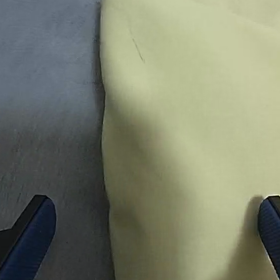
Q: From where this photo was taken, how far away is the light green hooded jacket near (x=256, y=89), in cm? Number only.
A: 13.6
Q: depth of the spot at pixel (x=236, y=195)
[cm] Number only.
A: 11.8
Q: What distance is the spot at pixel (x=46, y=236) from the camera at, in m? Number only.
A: 0.107
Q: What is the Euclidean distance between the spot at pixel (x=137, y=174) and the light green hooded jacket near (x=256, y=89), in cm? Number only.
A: 6.8
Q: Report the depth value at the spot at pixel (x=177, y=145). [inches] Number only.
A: 4.7
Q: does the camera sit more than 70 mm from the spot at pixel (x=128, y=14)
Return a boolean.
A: True
